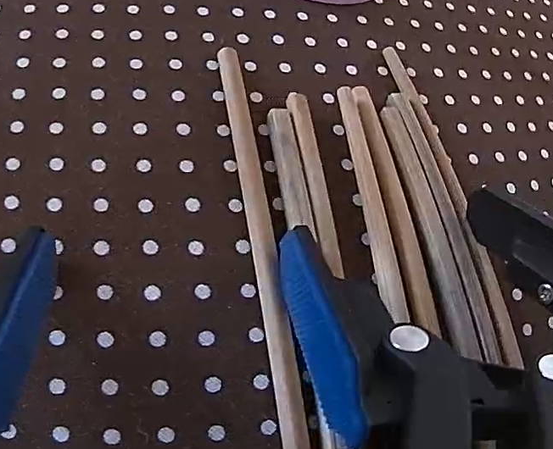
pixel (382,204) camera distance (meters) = 0.148
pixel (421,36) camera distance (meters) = 0.182
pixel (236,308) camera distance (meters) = 0.128
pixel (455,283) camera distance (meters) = 0.143
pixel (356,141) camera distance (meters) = 0.152
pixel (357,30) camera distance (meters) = 0.174
